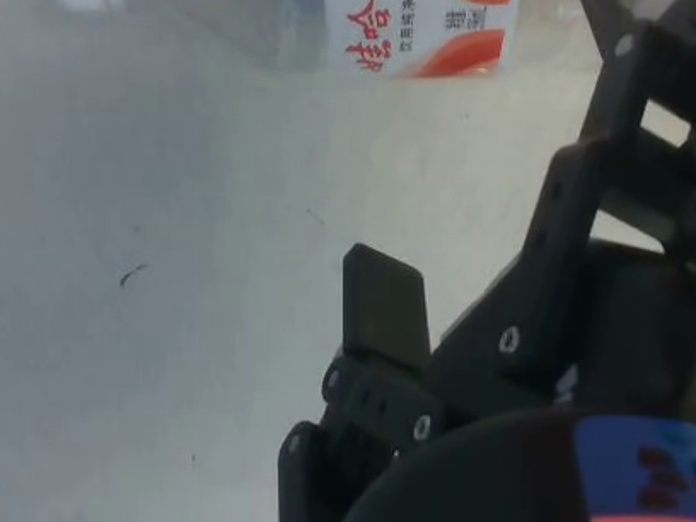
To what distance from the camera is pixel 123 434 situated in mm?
484

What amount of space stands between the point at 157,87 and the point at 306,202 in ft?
0.24

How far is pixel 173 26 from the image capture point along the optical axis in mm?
336

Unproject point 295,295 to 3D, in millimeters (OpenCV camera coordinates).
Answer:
(-21, 14, 426)

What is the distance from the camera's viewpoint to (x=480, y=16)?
10.55 inches

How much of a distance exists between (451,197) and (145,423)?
187mm

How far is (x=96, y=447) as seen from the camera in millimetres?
491

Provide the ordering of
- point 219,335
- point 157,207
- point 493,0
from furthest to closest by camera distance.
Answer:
point 219,335
point 157,207
point 493,0

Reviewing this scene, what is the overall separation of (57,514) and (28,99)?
0.835 ft

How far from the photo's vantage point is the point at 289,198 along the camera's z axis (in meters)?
0.39

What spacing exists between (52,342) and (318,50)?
0.718 feet

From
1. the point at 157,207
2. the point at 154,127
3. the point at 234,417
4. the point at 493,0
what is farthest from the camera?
the point at 234,417

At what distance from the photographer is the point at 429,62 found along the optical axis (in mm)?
280

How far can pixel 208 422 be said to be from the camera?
0.48m

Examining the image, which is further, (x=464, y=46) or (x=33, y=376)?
(x=33, y=376)

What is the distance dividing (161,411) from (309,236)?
127 mm

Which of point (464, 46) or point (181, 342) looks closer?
point (464, 46)

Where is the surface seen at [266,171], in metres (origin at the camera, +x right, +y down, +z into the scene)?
(-0.030, -0.033, 0.380)

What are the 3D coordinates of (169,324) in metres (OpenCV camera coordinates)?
(-0.074, 0.027, 0.434)

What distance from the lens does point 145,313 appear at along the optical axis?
42.9cm

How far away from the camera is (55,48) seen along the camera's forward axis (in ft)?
1.11

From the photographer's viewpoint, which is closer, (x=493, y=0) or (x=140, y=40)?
(x=493, y=0)

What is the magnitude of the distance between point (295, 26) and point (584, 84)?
0.13 metres
